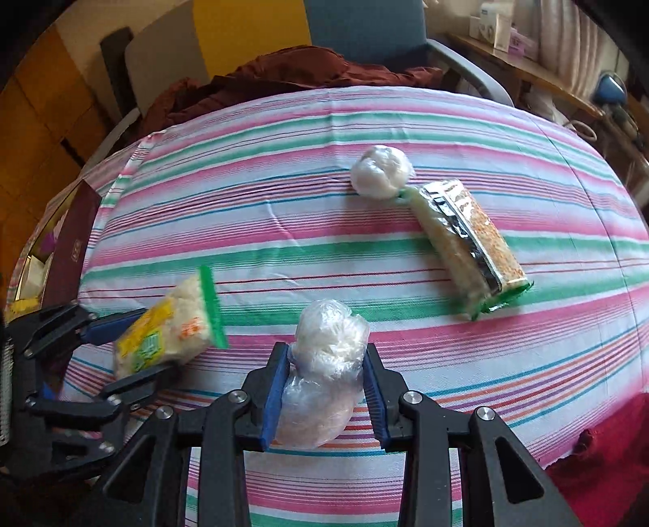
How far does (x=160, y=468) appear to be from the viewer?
42mm

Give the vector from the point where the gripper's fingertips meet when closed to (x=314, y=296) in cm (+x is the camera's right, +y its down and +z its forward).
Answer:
(-0.6, -2.9, 2.8)

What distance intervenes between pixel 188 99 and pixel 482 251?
0.642 m

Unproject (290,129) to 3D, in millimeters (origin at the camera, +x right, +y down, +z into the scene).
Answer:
(-37, -175, 243)

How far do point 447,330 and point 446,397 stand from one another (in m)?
0.040

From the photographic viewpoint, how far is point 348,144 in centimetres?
21.8

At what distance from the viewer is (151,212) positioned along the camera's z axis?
0.724ft

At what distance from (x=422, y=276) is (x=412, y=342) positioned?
0.143ft

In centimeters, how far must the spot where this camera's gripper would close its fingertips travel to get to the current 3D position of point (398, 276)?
6.8

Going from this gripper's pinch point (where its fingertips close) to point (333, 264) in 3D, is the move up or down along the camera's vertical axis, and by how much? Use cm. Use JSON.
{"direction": "up", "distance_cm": 4.9}

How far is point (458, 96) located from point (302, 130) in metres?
0.253

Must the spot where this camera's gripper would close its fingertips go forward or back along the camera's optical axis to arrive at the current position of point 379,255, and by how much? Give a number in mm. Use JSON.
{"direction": "forward", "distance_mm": 34}

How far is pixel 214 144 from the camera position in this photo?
10.09 inches

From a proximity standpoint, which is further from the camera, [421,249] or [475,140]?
[475,140]

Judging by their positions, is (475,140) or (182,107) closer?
(475,140)

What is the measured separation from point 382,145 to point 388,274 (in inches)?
5.56

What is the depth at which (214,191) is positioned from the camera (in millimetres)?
216

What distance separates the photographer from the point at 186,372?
0.145 meters

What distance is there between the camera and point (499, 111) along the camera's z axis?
23.4 centimetres

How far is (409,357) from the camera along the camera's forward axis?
0.132m

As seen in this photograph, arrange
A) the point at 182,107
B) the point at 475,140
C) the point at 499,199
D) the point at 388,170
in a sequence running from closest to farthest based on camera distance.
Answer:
the point at 388,170, the point at 499,199, the point at 475,140, the point at 182,107

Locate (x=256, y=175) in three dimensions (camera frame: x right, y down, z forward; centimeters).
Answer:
(-6.2, -10.2, 21.5)

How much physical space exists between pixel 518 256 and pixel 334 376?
0.164 m

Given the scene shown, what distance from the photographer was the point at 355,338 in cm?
10.4

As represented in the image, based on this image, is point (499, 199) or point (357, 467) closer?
point (357, 467)

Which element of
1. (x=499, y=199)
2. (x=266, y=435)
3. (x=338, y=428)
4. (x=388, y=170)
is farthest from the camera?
(x=499, y=199)

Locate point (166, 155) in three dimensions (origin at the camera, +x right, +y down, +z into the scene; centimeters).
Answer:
(-22.6, -18.6, 27.3)
